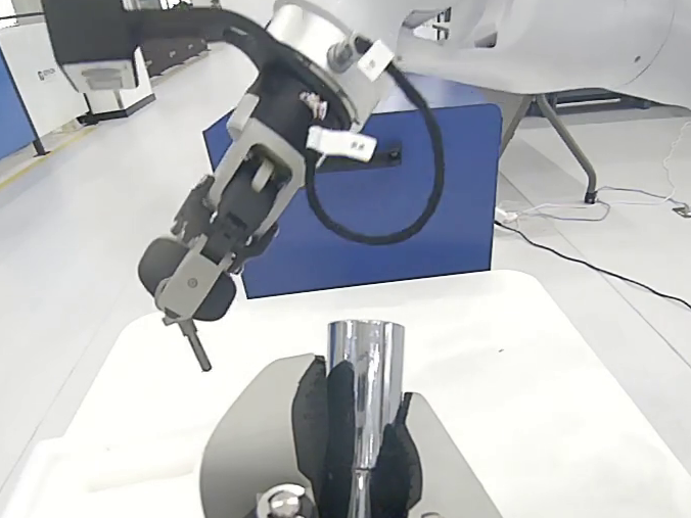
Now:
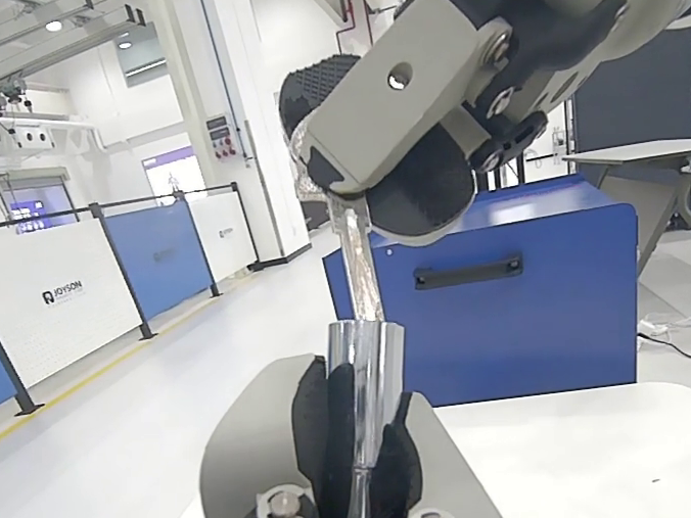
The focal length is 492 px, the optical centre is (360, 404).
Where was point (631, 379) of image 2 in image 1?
[485, 266]
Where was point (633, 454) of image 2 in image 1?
[484, 331]
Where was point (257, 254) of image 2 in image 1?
[88, 104]
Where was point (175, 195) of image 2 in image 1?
out of view
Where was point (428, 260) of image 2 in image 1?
hidden
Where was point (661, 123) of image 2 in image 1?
out of view
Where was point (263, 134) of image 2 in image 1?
out of view
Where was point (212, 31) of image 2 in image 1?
out of view
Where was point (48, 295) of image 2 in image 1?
out of view
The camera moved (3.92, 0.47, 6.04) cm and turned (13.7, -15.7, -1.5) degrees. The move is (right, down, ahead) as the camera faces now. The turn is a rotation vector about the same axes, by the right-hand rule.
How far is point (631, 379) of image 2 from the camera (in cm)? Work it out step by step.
In image 1: (485, 266)
Lens distortion: small
With the camera's turn undone = (485, 266) rotated by (-13.7, 15.7, 1.5) degrees = (638, 385)
Disparity in x = 638 − 631 = 7 px, too small to triangulate
Estimated depth ≈ 64.4 cm
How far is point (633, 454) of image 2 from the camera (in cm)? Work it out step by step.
In image 1: (484, 331)
Lens distortion: small
With the camera's turn undone = (484, 331) rotated by (-13.7, 15.7, 1.5) degrees = (642, 454)
Disparity in x = 642 − 633 = 9 px, too small to triangulate
Estimated depth ≈ 48.1 cm
